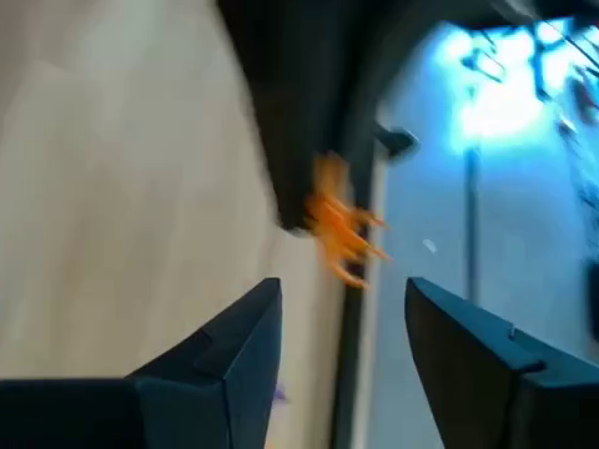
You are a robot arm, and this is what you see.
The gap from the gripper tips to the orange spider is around 2 cm.
